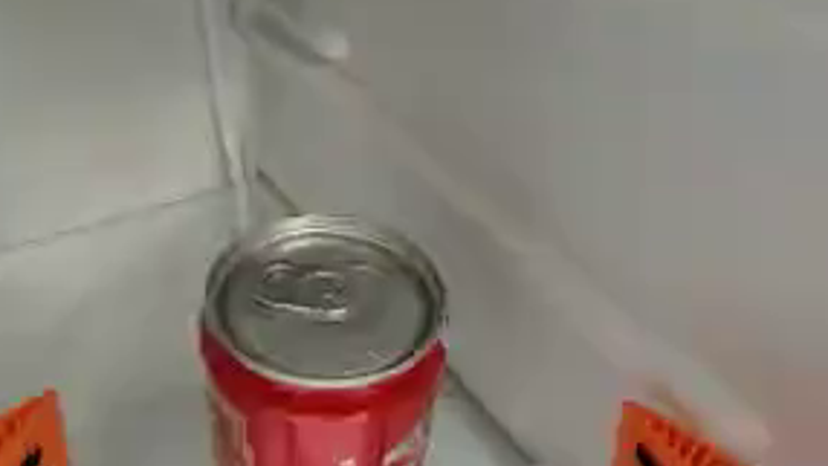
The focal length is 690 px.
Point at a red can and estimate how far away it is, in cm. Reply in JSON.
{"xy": [325, 305], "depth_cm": 15.1}
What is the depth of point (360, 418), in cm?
14.1
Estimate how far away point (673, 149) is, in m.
0.15
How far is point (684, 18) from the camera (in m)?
0.14
